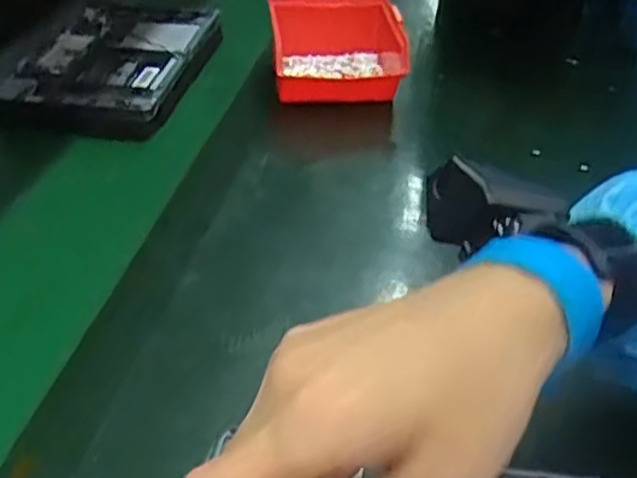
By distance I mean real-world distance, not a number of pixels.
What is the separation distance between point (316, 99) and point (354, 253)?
22.3 cm

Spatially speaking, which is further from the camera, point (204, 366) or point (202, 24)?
point (202, 24)

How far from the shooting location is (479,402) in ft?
0.74

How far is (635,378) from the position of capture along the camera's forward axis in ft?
1.02

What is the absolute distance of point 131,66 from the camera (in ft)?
2.45

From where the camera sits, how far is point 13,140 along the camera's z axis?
691 millimetres

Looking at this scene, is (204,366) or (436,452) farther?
(204,366)

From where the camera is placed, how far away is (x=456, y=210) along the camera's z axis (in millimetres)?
304

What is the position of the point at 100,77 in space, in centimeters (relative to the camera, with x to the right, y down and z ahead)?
(-21.9, -16.2, 72.1)

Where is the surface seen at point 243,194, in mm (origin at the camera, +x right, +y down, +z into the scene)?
(-59, -35, 560)

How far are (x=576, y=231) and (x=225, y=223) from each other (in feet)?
1.00

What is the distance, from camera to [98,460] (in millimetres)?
353

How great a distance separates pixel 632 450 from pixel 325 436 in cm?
24.1

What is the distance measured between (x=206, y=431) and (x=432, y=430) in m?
0.19

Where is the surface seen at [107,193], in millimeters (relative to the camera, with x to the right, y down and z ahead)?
(-183, -40, 617)

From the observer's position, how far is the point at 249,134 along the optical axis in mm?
662

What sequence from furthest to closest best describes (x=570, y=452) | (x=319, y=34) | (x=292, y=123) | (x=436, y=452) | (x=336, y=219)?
(x=319, y=34)
(x=292, y=123)
(x=336, y=219)
(x=570, y=452)
(x=436, y=452)

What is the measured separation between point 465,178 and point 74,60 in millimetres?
576

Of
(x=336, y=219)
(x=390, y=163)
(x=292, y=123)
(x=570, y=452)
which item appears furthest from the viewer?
(x=292, y=123)

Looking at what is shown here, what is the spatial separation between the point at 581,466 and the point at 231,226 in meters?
0.28

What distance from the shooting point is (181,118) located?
27.67 inches

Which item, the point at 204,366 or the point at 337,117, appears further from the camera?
the point at 337,117

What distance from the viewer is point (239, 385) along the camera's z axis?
0.40m
